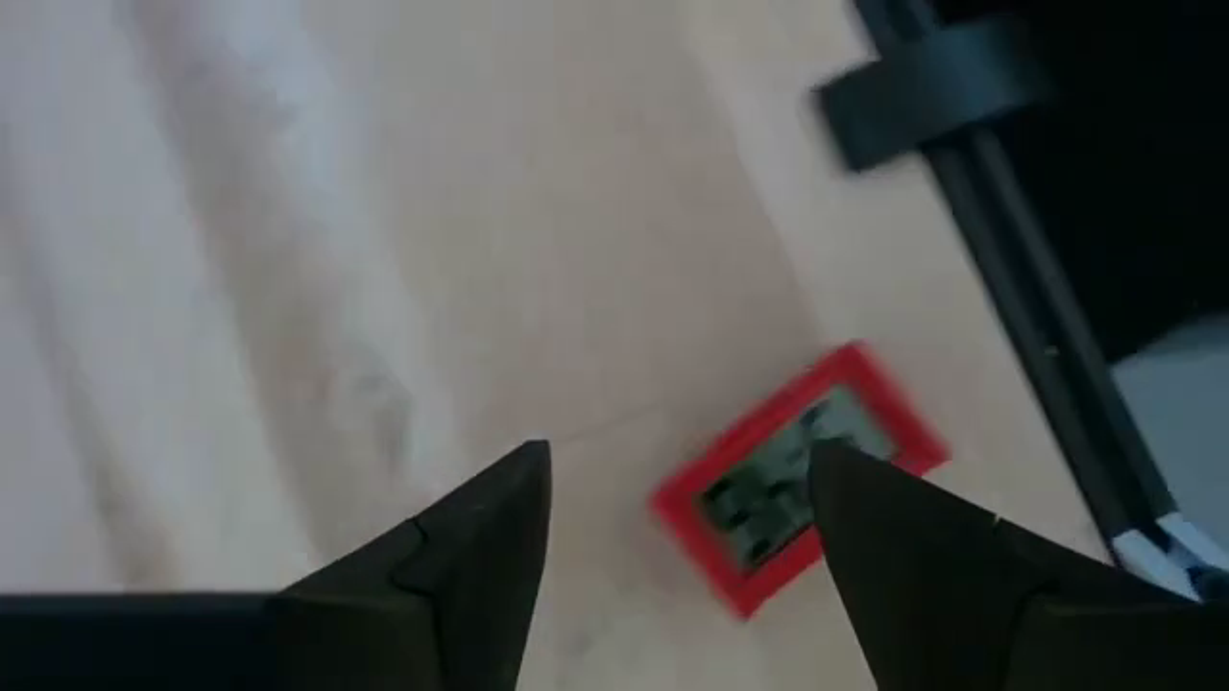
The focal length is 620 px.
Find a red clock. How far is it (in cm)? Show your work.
Position in the image: (732, 505)
Opposite edges: (693, 558), (899, 394)
Apparent size = √((899 - 693)² + (558 - 394)²) = 263 px
Physical size ≈ 6.0 cm
Distance from the camera = focal length · physical size / apparent size = 620 · 6.0 / 263 = 14.1 cm
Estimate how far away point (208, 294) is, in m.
0.159
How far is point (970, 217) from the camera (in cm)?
16.1
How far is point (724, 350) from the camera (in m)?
0.156
